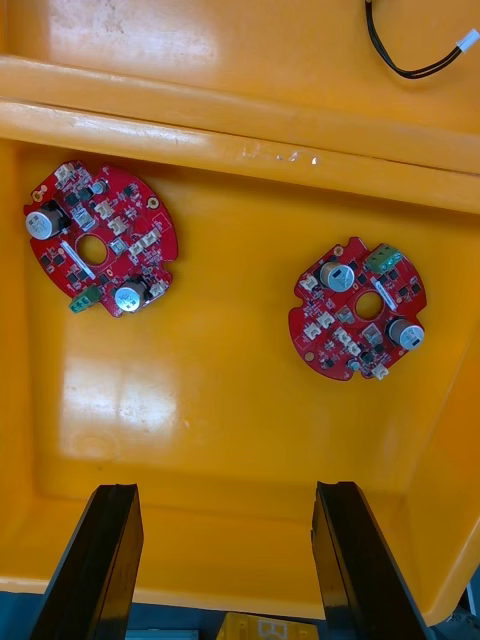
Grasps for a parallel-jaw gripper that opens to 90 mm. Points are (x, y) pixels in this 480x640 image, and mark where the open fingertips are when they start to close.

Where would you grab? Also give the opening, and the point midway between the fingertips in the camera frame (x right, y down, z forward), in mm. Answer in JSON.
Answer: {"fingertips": [[272, 305], [409, 251]], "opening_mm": 90, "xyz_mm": [68, -20, 245]}

